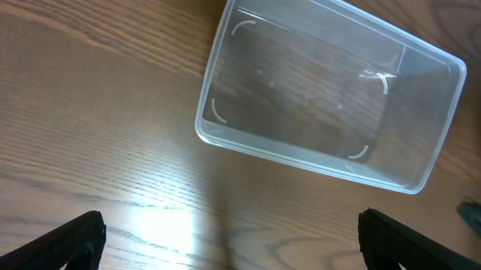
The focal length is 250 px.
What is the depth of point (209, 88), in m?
0.342
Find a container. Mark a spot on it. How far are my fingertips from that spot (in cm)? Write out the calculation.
Where the fingertips would meet: at (239, 221), depth ≈ 9.5 cm
Container: at (331, 91), depth ≈ 38.5 cm
Ahead = object depth - fingertip depth = 38.5 - 9.5 = 29.0 cm
Right of the fingertips ≈ 14.2 cm
Down from the fingertips ≈ -10.4 cm
Straight-line distance = √(ahead² + right² + down²) = √(29.0² + 14.2² + (-10.4)²) = 33.9 cm
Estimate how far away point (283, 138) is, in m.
0.379
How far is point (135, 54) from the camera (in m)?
0.314
